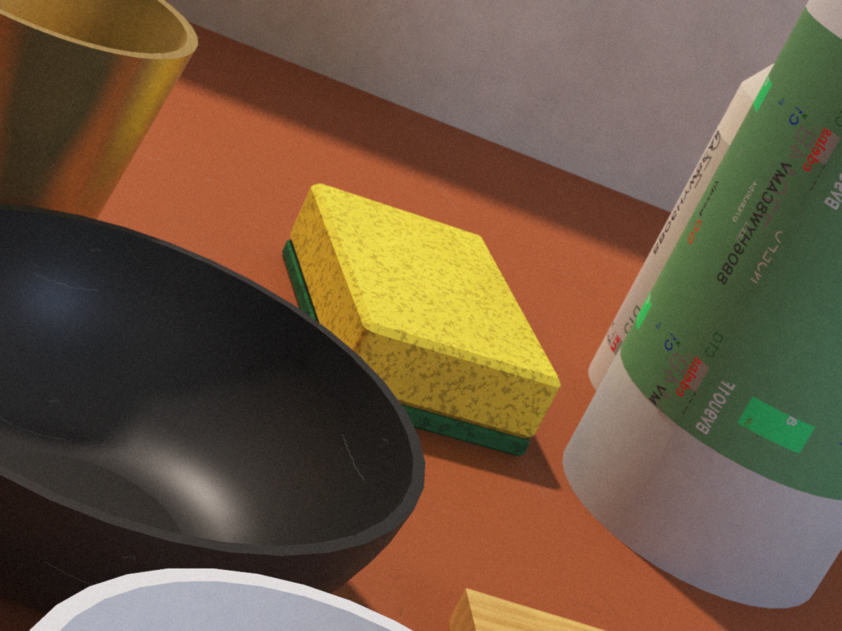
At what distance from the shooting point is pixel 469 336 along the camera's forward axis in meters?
0.516

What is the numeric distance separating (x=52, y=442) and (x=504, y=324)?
170 millimetres

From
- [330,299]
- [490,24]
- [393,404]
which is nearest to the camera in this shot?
[393,404]

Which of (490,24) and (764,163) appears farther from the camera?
(490,24)

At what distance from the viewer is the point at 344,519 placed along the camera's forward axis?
39.7 centimetres

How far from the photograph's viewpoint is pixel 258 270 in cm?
56.6

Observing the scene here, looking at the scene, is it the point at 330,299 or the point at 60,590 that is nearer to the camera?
the point at 60,590

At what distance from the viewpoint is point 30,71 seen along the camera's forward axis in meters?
0.415

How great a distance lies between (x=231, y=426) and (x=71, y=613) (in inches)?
7.48

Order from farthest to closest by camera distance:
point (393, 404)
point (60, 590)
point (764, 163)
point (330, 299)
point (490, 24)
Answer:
point (490, 24) > point (330, 299) > point (764, 163) > point (393, 404) > point (60, 590)

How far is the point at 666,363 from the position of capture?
49.6cm

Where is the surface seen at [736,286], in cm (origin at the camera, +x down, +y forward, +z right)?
(-0.8, 47.9, 8.7)

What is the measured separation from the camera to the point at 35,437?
0.411m

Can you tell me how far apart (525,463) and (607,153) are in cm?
32.8

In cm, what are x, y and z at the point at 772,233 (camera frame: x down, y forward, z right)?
(-2.2, 47.2, 9.6)

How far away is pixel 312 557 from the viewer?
0.335 meters

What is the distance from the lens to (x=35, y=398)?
0.418m

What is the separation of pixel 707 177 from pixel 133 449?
9.21 inches

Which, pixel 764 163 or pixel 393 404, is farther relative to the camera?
pixel 764 163

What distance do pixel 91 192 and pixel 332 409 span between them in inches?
3.47

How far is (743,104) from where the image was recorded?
0.562 m

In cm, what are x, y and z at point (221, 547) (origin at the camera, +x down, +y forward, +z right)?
(4.3, 32.2, -3.7)

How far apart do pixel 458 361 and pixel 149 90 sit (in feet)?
0.413
